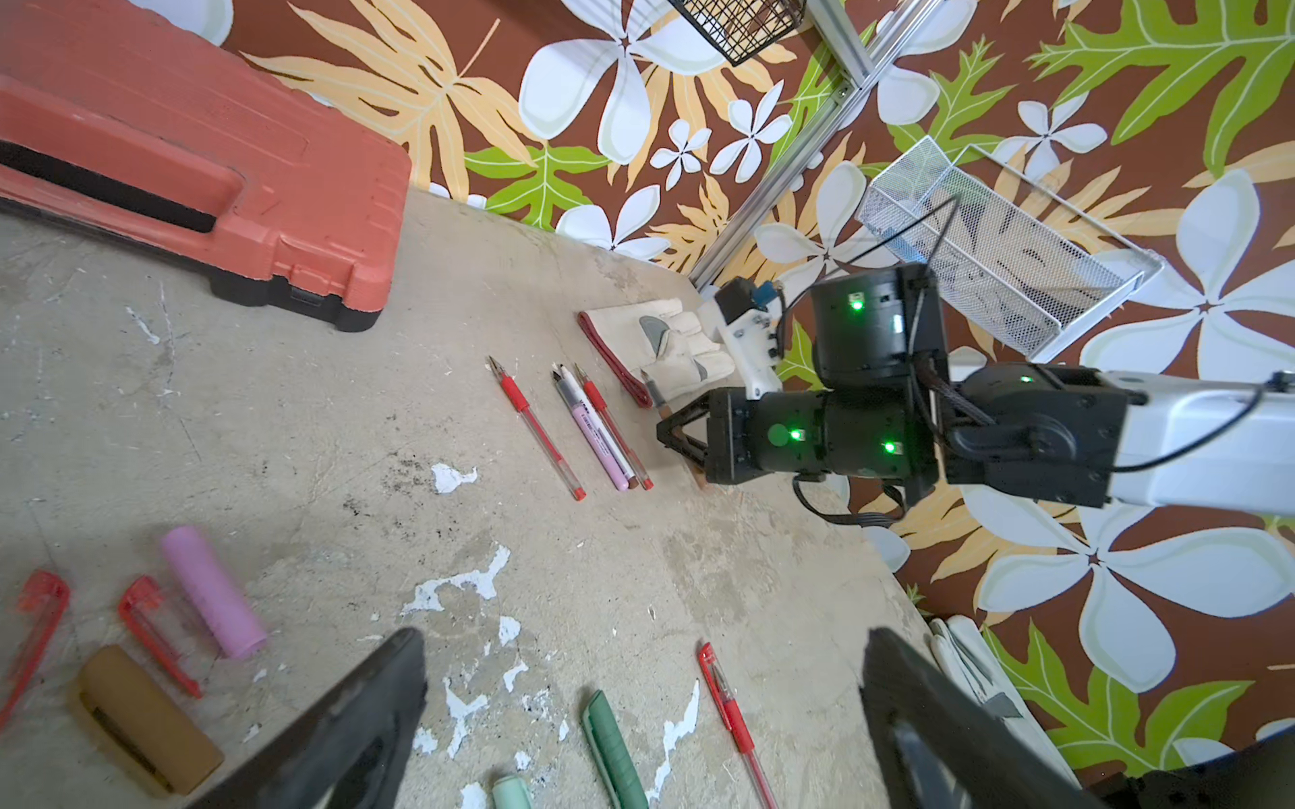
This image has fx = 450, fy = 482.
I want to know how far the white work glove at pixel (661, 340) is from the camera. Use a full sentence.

The z-distance from the camera to the white work glove at pixel (661, 340) is 22.9 inches.

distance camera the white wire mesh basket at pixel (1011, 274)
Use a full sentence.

From the viewpoint of this photo, the white wire mesh basket at pixel (1011, 274) is 22.7 inches away.

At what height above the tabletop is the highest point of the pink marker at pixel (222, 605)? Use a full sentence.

The top of the pink marker at pixel (222, 605) is 0.7 inches above the tabletop.

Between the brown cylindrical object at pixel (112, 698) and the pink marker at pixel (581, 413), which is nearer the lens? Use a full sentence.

Of the pink marker at pixel (581, 413) and the brown cylindrical object at pixel (112, 698), the lower depth value goes to the brown cylindrical object.

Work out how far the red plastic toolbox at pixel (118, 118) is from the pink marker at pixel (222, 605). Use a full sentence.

Taking depth into account, the red plastic toolbox at pixel (118, 118) and the pink marker at pixel (222, 605) are 9.8 inches apart.

